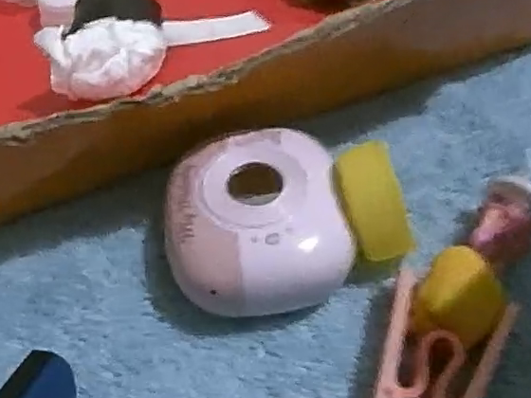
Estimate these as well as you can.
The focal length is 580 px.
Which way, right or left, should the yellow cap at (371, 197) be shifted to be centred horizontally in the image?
left
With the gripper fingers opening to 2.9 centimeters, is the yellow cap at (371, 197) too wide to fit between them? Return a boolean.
false
